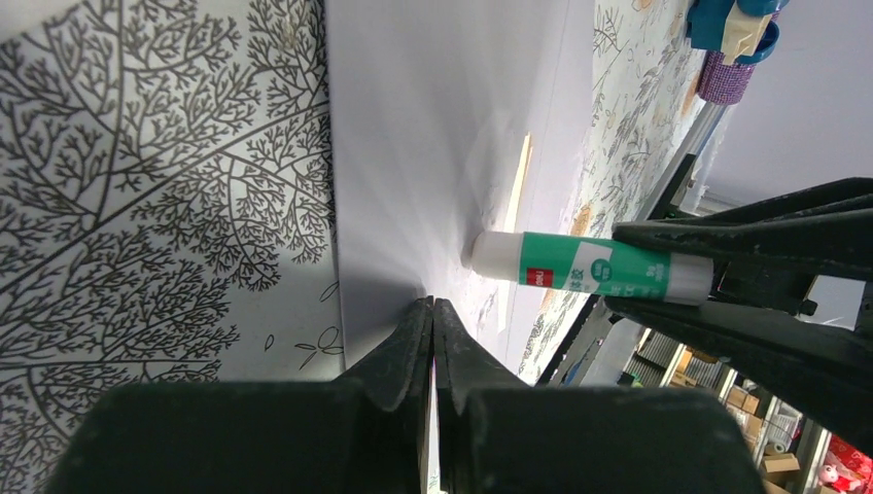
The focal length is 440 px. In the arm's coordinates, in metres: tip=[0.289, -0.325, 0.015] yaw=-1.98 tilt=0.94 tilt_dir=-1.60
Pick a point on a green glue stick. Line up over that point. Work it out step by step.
Green glue stick: at (601, 267)
Going straight down, the gripper lands at: (420, 301)
Offset right in the image ≈ 0.037 m
Offset up in the image ≈ 0.014 m
Image right, in the arm's axes = (cos(yaw), sin(yaw)) = (cos(-1.98), sin(-1.98)) = (-0.398, -0.917)
Image up, in the arm's axes = (-sin(yaw), cos(yaw)) = (0.917, -0.398)
Move = offset right * image right + offset up * image up = 0.037 * (-0.398, -0.917) + 0.014 * (0.917, -0.398) = (-0.002, -0.040) m
Target = tip + move = (0.289, -0.325) + (-0.002, -0.040) = (0.287, -0.365) m
Distance to move = sqrt((-0.002)^2 + (-0.040)^2) = 0.040 m
Lined up before the move (within 0.02 m)? 0.040 >= 0.02, so no
